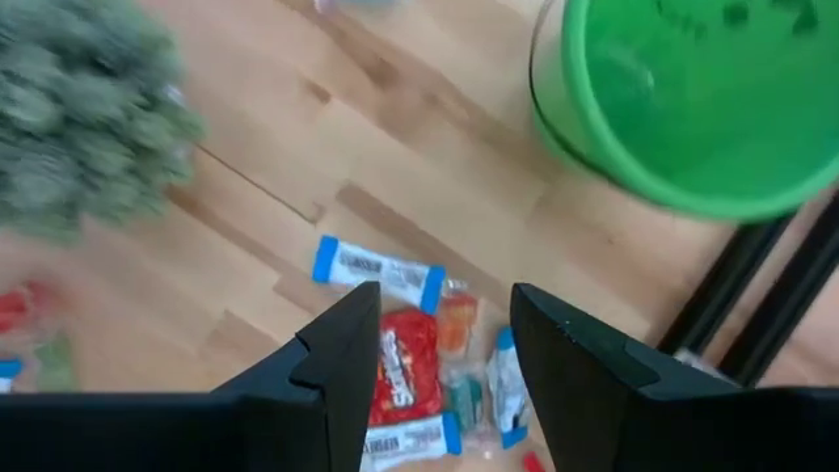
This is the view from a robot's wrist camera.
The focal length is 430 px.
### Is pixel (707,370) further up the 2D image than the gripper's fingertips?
no

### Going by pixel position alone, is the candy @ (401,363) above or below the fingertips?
below

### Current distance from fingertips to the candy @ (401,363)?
23.0 cm

